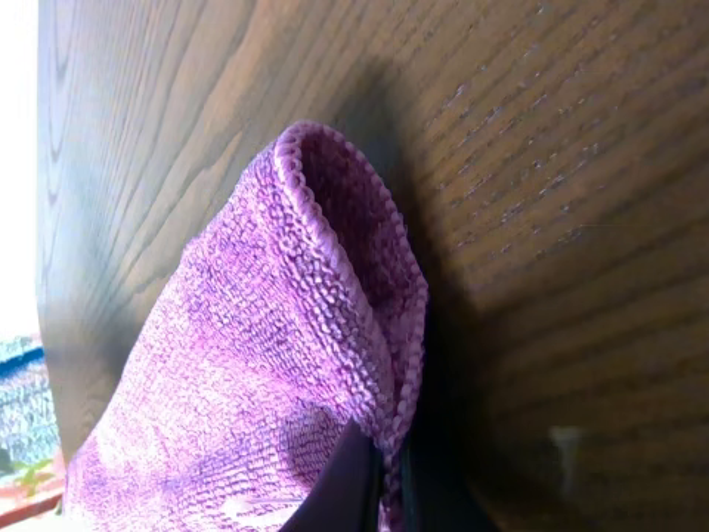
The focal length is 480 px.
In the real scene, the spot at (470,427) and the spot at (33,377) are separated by 52.3 in, point to point.
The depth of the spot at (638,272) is 2.2 in.
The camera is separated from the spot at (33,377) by 45.3 in.
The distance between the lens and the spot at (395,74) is 3.3 in.
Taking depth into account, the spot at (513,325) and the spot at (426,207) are 1.0 in apart.
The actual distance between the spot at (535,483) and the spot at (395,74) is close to 2.8 in.
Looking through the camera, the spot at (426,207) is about 3.2 in away.
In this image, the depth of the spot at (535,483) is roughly 2.9 in.
